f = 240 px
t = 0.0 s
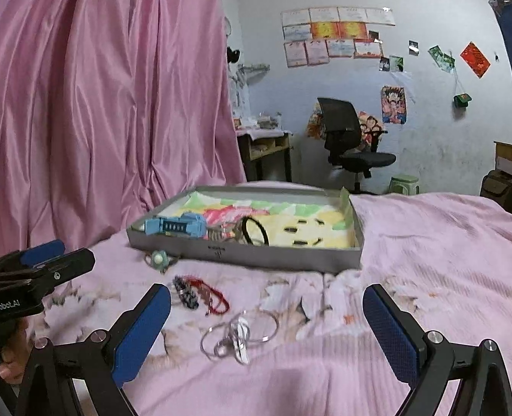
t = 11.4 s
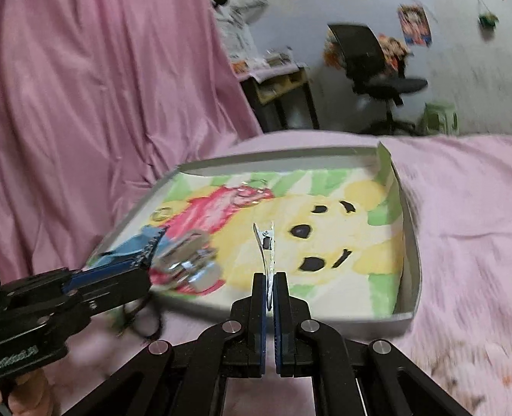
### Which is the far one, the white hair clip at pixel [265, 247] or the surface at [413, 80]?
The surface at [413, 80].

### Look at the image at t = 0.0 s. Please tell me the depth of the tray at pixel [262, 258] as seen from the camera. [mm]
281 millimeters.

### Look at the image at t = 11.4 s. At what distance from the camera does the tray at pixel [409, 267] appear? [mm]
144 millimeters.

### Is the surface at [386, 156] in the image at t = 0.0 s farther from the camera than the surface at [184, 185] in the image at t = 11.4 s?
Yep.

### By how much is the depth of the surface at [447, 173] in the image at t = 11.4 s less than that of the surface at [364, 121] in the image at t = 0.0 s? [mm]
1653 millimeters.

